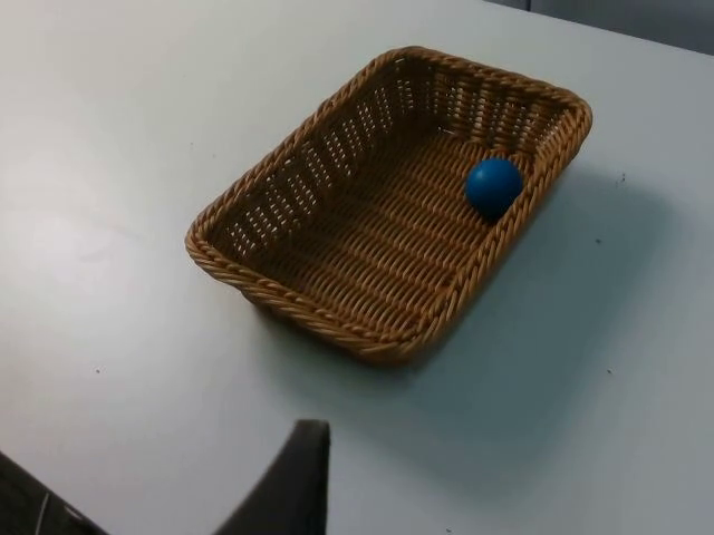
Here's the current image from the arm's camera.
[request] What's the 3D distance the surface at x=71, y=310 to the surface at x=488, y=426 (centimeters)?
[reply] The distance is about 31.3 centimeters.
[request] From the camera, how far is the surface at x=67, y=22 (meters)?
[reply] 0.796 meters or so.
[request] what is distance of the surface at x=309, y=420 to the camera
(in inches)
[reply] Somewhere near 17.2 inches.
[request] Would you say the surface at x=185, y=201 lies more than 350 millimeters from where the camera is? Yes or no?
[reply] Yes
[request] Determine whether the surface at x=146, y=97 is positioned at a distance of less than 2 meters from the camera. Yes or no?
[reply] Yes
